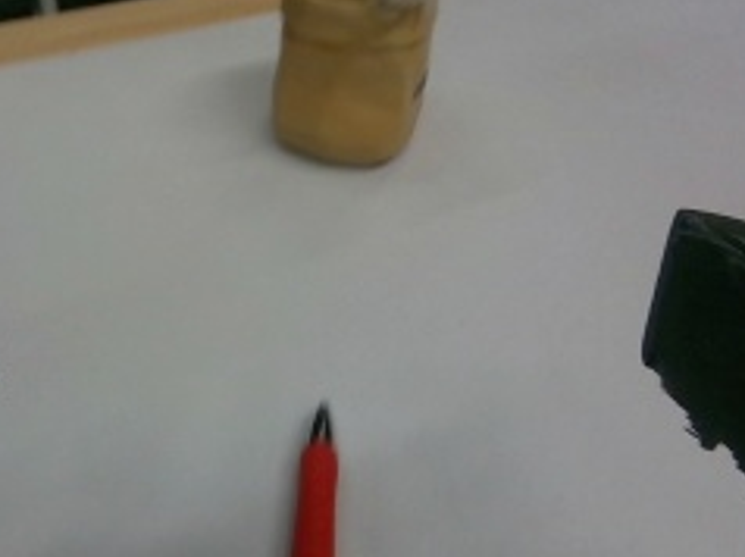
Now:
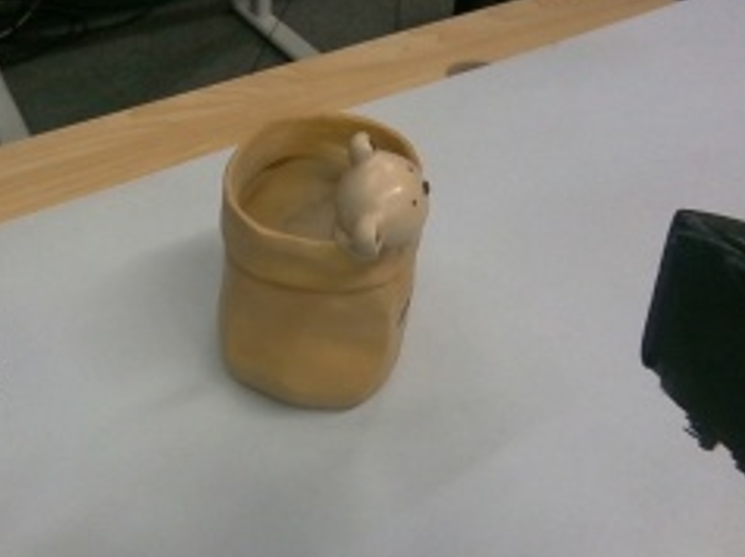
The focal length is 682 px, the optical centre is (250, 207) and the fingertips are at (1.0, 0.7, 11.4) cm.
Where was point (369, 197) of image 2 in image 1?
out of view
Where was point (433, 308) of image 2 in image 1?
[447, 117]
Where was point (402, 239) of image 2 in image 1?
out of view
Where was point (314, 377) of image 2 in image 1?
[344, 127]
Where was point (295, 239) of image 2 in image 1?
[337, 3]
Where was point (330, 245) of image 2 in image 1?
[363, 8]
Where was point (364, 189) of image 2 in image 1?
out of view
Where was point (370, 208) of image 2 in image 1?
out of view
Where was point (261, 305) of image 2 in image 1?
[307, 66]
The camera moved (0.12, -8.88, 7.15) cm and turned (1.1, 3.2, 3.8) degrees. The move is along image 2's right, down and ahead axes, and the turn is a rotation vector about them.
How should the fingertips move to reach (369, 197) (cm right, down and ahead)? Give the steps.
Match in image 1: out of view, so can't triangulate
Depth by eye ≈ 18.9 cm
Right of the camera = (x - centre x) · depth / focal length = (369 - 250) · 18.9 / 682 = 3.3 cm
Down from the camera = (y - centre y) · depth / focal length = (197 - 207) · 18.9 / 682 = -0.3 cm
From the fingertips = (right, down, depth) - fingertips = (3.3, -0.3, 18.9) - (1.0, 0.7, 11.4) = (2.3, -1.0, 7.5) cm
Is that point where the fingertips would close? no
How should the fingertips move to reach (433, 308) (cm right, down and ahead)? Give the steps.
Match in image 1: (447, 117)
Lens distortion: small
Without the rotation = (447, 117) rotated by (-1.1, -3.2, -3.8) degrees = (400, 120)
Shift in y = 120 - 308 = -188 px
Pixels from centre = 120 - 207 = -87 px
Depth = (focal length · move down - pixels from centre · move ahead) / shift = (682 · (-8.88) - (-87) · 7.15) / (-188) = (-6056.16 - (-622.05)) / (-188) = -5434.11 / (-188) = 28.9 cm
Right of the camera = (x - centre x) · depth / focal length = (433 - 250) · 28.9 / 682 = 7.8 cm
Down from the camera = (y - centre y) · depth / focal length = (308 - 207) · 28.9 / 682 = 4.3 cm
From the fingertips = (right, down, depth) - fingertips = (7.8, 4.3, 28.9) - (1.0, 0.7, 11.4) = (6.8, 3.6, 17.5) cm
Is that point where the fingertips would close? no
